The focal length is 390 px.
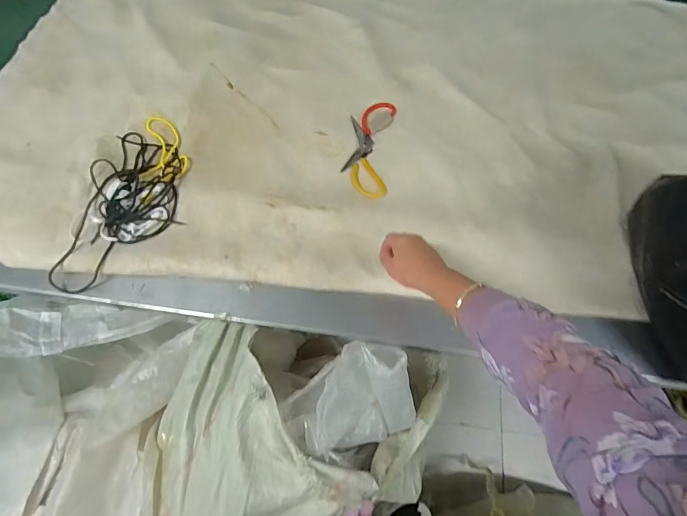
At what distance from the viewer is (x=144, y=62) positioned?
899mm

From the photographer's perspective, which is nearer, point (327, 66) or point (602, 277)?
point (602, 277)

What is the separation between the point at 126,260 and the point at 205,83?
0.437 meters

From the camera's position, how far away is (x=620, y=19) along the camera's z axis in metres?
0.981

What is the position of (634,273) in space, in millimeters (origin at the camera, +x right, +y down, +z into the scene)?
(521, 28, 704)

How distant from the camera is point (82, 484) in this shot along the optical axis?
824 mm

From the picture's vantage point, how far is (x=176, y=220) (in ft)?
2.375

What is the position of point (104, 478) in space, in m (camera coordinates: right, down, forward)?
(-0.519, 0.477, 0.854)

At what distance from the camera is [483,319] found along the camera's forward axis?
1.412 ft

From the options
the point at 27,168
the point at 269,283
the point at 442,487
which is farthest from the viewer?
the point at 442,487

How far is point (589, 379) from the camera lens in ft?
1.096

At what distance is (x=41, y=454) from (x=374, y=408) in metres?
1.071

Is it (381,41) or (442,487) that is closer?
(381,41)

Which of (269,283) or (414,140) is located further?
(414,140)

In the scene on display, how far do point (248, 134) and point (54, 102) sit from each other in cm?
43.1

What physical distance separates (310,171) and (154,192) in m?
0.299

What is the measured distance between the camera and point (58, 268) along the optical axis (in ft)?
2.224

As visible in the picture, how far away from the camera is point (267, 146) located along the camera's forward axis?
0.831m

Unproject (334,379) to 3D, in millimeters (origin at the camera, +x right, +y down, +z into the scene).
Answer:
(-16, 210, 683)

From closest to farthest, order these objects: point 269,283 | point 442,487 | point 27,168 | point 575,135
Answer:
1. point 269,283
2. point 27,168
3. point 575,135
4. point 442,487

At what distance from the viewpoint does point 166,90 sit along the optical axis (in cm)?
85.3

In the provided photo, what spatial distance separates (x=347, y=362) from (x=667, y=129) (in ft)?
2.784

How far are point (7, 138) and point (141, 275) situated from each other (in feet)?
1.467
